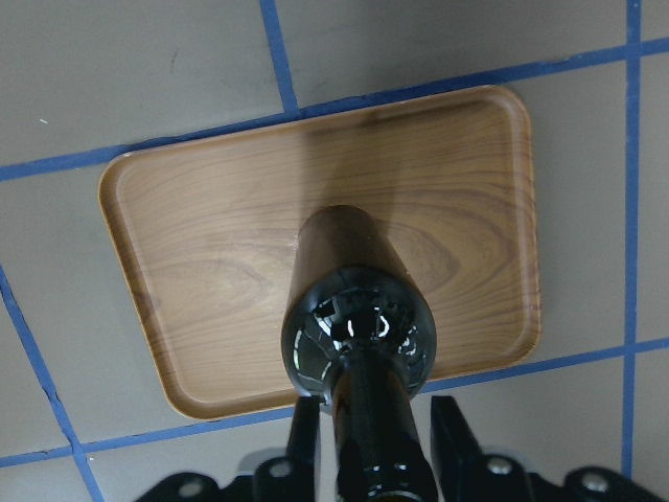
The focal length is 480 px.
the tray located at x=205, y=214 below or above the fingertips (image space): Above
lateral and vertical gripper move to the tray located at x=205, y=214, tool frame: Left 11.0 cm, up 6.4 cm
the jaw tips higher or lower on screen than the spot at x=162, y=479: Higher
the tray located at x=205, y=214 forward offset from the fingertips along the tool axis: 20.5 cm
